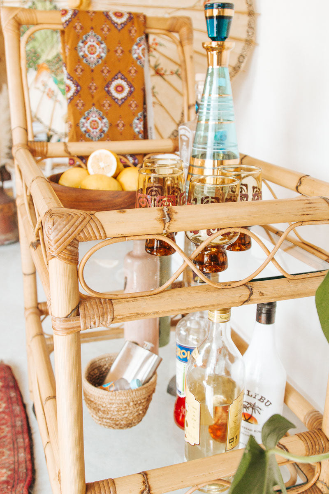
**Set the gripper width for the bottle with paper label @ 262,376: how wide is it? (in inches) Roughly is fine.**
My estimate is 3 in.

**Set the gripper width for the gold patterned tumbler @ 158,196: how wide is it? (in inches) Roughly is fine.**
My estimate is 3 in.

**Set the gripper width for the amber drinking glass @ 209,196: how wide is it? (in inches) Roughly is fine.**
My estimate is 3 in.

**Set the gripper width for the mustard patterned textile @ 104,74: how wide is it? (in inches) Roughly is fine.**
My estimate is 7 in.

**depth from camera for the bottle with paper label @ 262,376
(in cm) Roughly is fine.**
I'd say 132 cm.

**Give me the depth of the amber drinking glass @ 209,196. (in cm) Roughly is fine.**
About 111 cm from the camera.

